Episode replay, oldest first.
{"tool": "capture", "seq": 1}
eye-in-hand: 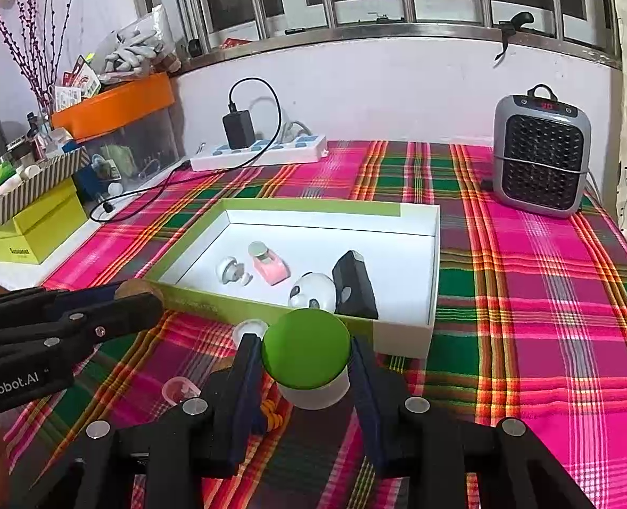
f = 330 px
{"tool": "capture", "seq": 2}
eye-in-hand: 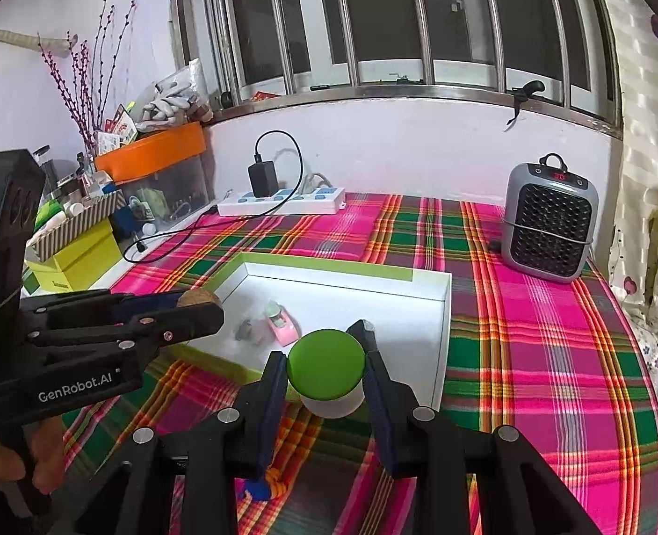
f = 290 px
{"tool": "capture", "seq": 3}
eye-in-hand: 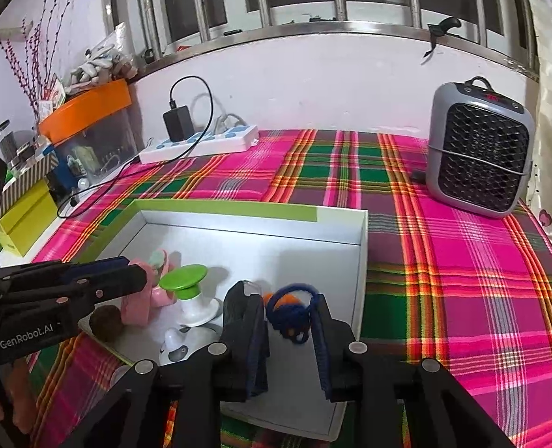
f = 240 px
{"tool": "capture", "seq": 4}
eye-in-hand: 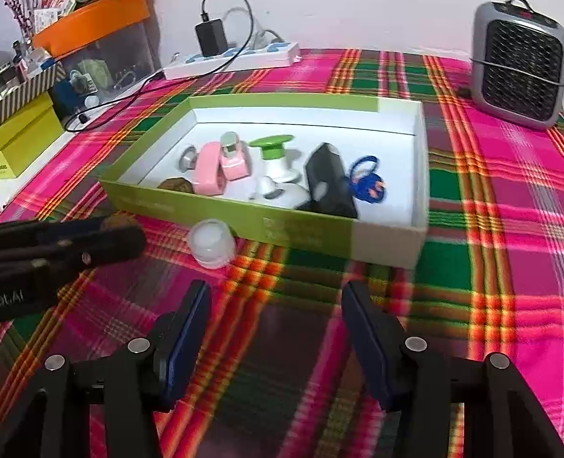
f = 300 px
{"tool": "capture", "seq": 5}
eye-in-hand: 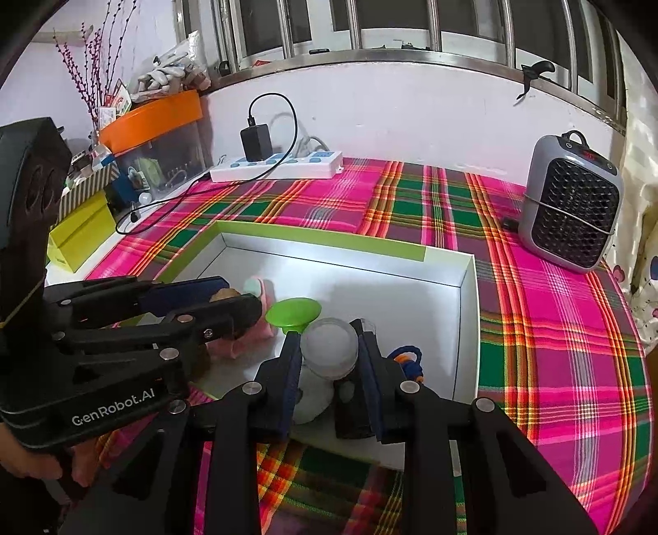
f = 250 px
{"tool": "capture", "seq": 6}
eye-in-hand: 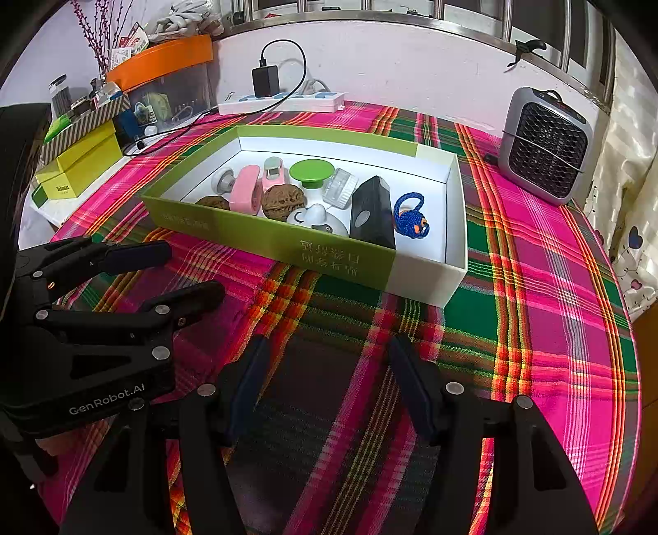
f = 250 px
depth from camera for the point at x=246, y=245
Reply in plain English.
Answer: The point at x=246, y=245 sits about 15.7 cm away.
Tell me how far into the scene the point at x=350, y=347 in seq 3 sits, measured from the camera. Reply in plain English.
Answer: Somewhere near 7.4 cm.
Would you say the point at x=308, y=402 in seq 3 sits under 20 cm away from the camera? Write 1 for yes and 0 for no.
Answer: 1
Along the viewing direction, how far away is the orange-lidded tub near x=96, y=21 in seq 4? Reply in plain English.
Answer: Its depth is about 37.4 cm.
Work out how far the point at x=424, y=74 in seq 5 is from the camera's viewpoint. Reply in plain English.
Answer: It's 30.2 cm away.
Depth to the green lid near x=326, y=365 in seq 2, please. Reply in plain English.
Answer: 11.4 cm, roughly.
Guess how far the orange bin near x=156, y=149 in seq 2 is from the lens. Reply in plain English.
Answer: That's 46.7 cm.
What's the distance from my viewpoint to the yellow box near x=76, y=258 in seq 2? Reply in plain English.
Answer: Its depth is about 37.8 cm.
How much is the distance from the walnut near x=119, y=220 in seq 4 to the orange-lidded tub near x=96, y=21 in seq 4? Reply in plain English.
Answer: They're about 50.2 cm apart.
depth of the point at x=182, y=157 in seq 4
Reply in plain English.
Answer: Roughly 26.0 cm from the viewpoint.
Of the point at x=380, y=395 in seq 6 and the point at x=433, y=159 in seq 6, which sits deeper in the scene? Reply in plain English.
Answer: That's the point at x=433, y=159 in seq 6.
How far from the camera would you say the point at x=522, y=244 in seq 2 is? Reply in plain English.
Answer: 27.9 cm.
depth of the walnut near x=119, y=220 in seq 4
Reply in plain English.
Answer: Maybe 15.8 cm.
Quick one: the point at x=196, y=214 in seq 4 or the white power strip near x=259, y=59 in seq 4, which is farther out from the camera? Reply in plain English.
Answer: The white power strip near x=259, y=59 in seq 4 is further away.
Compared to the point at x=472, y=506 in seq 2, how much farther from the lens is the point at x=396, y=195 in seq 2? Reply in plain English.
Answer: Just about 43.2 cm.
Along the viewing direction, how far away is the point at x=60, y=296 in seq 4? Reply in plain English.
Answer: That's 18.1 cm.
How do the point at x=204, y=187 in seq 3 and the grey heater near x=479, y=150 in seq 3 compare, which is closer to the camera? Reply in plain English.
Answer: The grey heater near x=479, y=150 in seq 3 is in front.
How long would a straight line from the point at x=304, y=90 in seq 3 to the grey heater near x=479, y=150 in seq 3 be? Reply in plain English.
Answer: They're about 33.9 cm apart.
